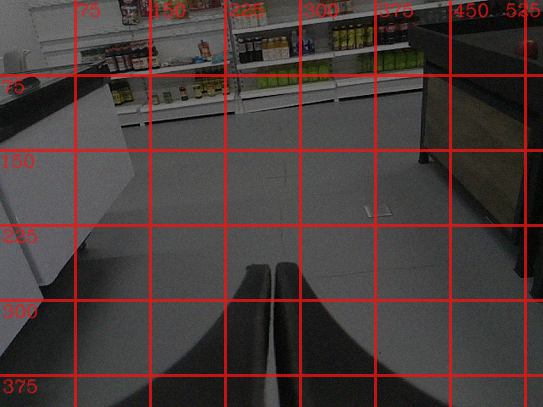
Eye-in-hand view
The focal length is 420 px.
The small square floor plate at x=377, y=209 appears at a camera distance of 2.03 m.
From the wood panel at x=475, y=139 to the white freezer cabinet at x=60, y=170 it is 1.54 m.
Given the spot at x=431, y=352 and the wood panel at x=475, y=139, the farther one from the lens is the wood panel at x=475, y=139.
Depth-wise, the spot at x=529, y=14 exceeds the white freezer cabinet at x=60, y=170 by 0.79 m.
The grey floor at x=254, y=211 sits 2.17 m from the camera.
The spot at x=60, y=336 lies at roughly 1.51 m from the camera.
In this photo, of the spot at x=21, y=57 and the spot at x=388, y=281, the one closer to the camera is the spot at x=388, y=281.
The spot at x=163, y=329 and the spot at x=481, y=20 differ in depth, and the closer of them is the spot at x=163, y=329.
